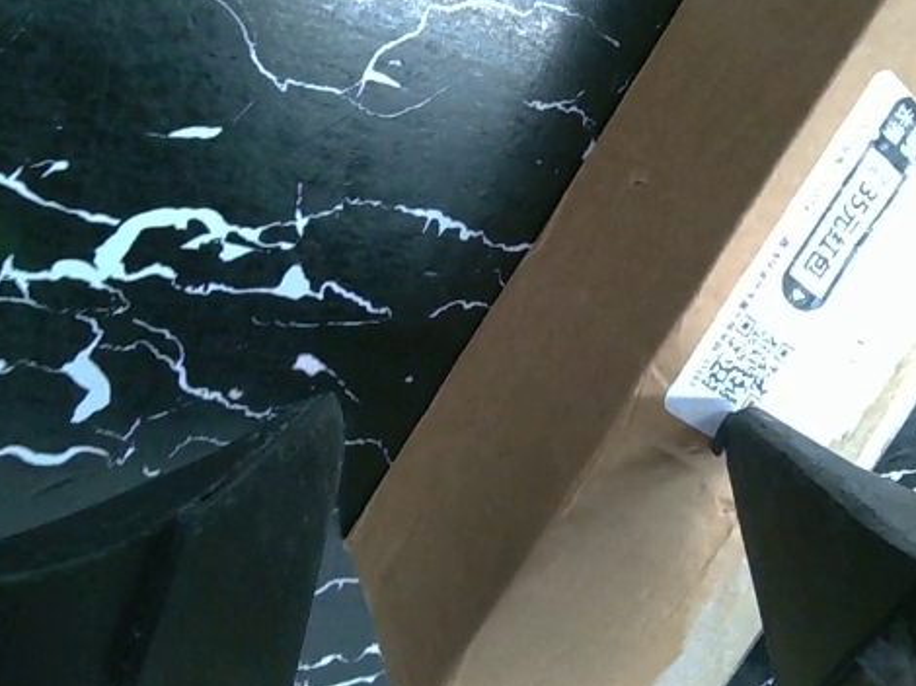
Q1. How much more forward travel do the fingers need to be level with the white shipping label? Give it in cm. A rough figure will do.
A1. Around 3 cm

Q2. Gripper needs to go left or right to reach the white shipping label?
A2. Right

